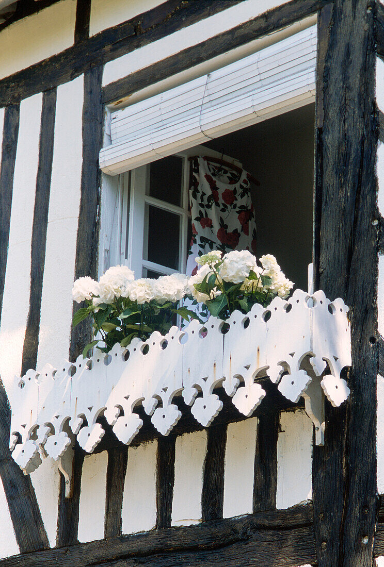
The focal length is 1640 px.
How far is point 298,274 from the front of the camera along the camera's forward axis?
38.5 ft

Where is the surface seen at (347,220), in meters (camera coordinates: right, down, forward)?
(0.60, -0.25, 6.38)

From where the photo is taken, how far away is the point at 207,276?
6.55 metres

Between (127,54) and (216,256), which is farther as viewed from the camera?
(127,54)

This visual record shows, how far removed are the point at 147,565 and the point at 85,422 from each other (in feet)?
2.97

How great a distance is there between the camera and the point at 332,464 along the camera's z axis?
5.88 meters

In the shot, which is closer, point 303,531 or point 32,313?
point 303,531

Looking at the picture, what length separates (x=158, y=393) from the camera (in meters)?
6.38

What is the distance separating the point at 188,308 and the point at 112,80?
1.28 metres

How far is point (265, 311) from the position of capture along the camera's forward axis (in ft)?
19.6

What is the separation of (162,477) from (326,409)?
1117mm

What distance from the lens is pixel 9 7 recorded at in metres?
9.61

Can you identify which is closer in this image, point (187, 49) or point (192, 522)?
point (192, 522)

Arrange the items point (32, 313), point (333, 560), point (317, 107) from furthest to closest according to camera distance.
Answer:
point (32, 313), point (317, 107), point (333, 560)

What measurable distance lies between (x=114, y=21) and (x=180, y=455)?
112 inches

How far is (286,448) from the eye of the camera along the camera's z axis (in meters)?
6.20

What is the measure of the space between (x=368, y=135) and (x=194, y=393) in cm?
126

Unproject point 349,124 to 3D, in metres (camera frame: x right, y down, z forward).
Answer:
(0.63, -0.64, 6.61)

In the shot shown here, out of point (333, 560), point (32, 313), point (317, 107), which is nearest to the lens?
point (333, 560)

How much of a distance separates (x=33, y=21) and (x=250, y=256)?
3533mm

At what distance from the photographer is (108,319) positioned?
23.2 feet

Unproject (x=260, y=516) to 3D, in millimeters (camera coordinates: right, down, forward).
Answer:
(258, 875, 6152)

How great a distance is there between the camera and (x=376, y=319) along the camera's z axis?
6051 millimetres
